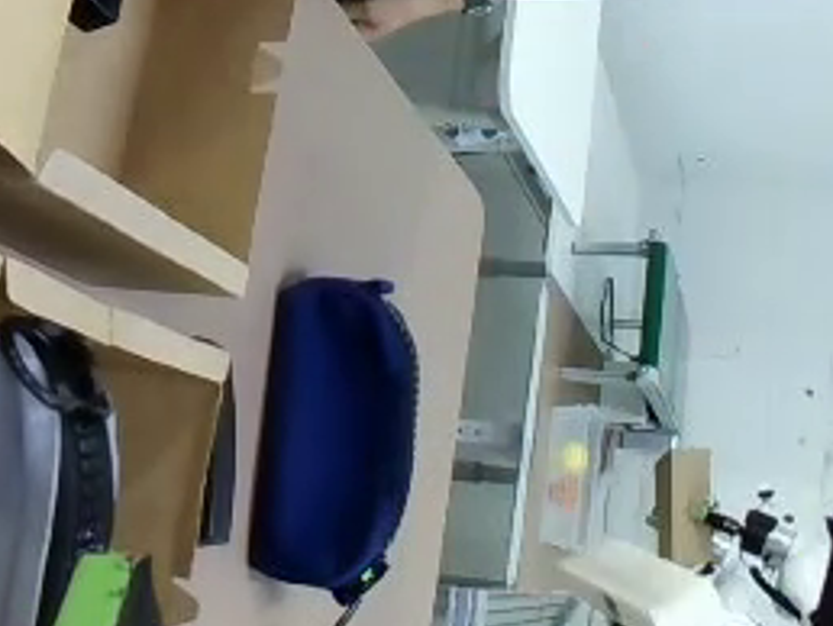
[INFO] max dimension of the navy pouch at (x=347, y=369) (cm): 21
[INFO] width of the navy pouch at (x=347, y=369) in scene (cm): 11
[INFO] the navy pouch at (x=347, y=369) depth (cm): 83
